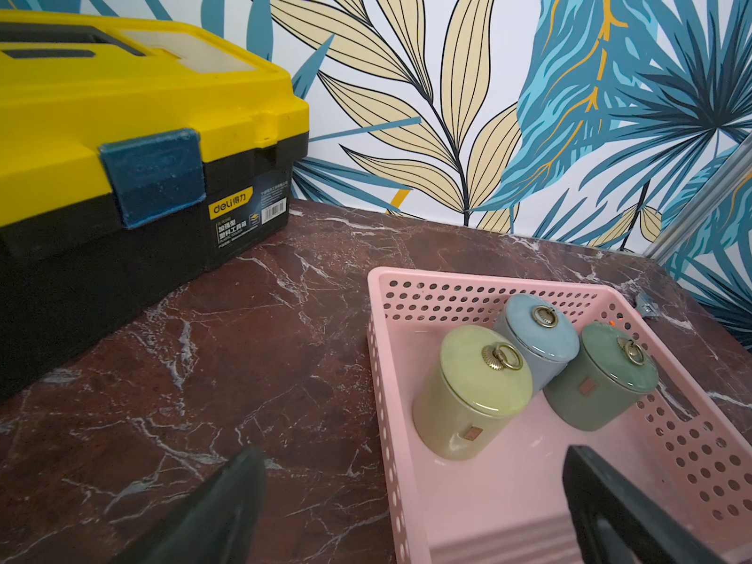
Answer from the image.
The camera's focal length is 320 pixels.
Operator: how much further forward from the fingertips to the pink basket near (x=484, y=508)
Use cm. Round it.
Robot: Approximately 9 cm.
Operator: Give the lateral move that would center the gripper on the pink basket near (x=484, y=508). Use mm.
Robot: 60 mm right.
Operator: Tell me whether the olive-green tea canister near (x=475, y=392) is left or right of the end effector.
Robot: Right.
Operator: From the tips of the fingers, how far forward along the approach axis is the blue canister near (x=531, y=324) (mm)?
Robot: Approximately 190 mm.
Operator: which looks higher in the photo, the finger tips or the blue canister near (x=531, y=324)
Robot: The blue canister near (x=531, y=324).
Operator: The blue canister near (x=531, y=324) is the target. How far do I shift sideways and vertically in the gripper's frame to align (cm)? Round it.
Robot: 11 cm right; 8 cm down.
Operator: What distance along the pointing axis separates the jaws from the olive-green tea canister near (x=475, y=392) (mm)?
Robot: Approximately 111 mm.
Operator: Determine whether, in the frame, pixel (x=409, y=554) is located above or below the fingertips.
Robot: Below.
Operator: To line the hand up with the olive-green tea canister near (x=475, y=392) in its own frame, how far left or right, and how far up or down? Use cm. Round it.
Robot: 5 cm right; 9 cm down.
